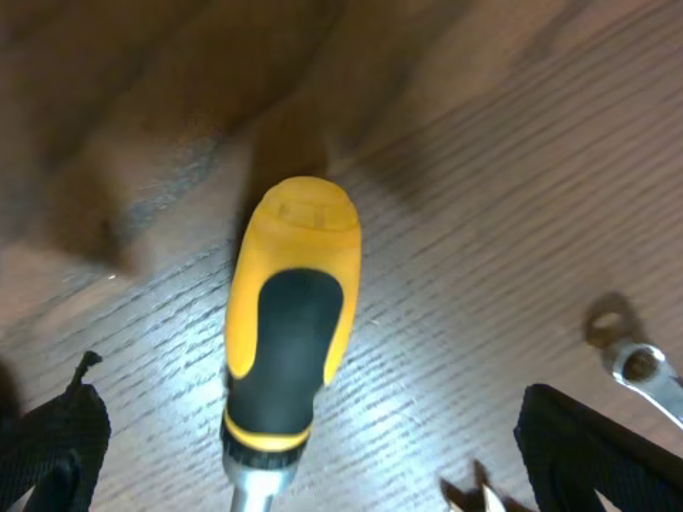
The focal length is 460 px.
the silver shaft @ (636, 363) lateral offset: Right 0.10 m
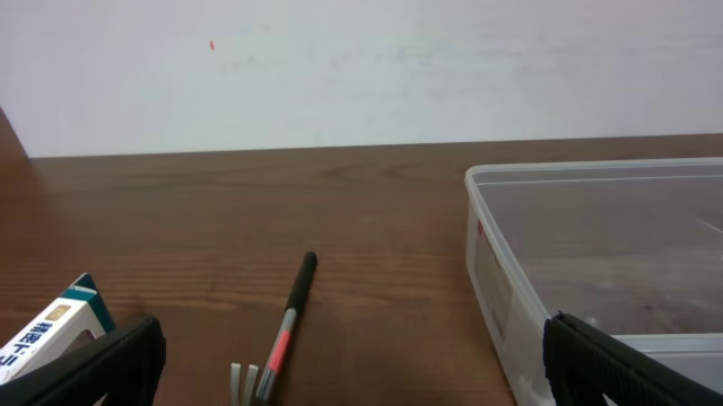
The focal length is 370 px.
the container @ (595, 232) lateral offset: Right 0.23 m
